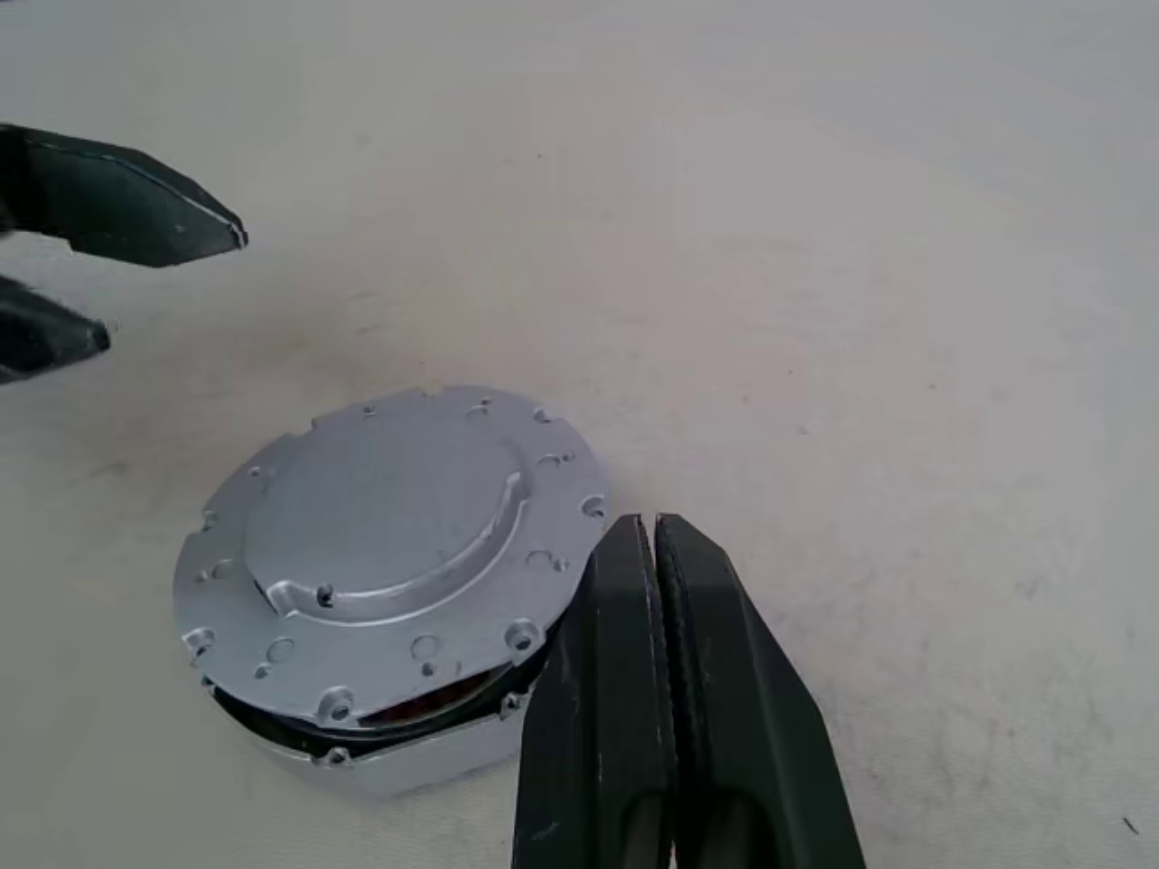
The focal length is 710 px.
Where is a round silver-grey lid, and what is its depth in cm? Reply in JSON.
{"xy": [395, 551], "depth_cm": 12.5}
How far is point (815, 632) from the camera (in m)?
0.17
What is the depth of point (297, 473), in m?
0.14
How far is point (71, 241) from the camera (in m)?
0.18
